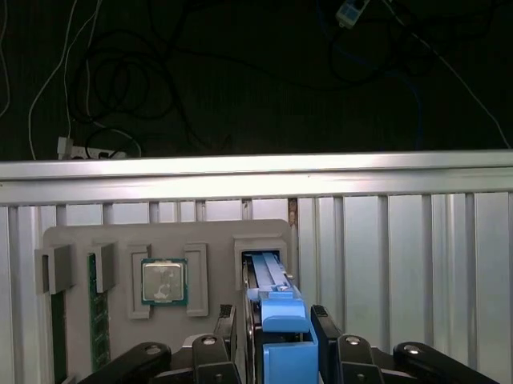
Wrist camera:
depth from camera for the green memory stick at (98, 321)
[a] 11 cm
[b] 5 cm
[c] 24 cm
[d] 2 cm
c

Do you know how wide the square processor chip at (164, 282) is?
[a] 7 cm
[b] 4 cm
b

For this photo, is the ribbed metal worktop at (385, 256) or the disk at (284, 307) closer to the camera?
[a] the ribbed metal worktop
[b] the disk
b

